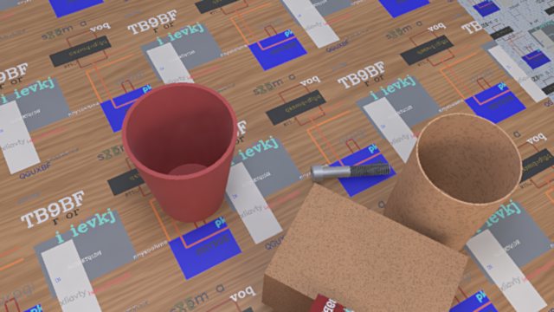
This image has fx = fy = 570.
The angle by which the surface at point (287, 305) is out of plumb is 0°.
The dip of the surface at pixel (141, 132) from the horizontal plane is 83°.
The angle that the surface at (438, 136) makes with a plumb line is 0°.
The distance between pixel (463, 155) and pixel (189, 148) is 22.2cm.
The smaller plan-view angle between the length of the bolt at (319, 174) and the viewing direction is 79°.
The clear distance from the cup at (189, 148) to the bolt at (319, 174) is 7.3cm.
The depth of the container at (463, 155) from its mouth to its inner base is 10.8cm.
